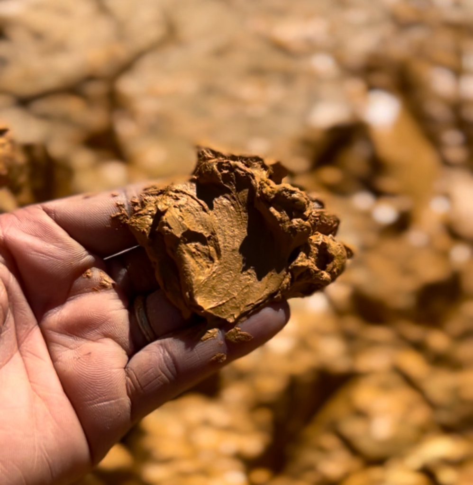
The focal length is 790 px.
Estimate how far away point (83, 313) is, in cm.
26.8
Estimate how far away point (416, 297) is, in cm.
34.6
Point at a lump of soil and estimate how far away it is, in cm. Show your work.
Pixel: (236, 237)
Edge pixels: (129, 225), (349, 250)
Apparent size = sqrt((349 - 129)^2 + (250 - 225)^2) = 221 px
Real size: about 7.5 cm
Distance = focal length * real size / apparent size = 790 * 7.5 / 221 = 26.8 cm
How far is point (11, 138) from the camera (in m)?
0.33
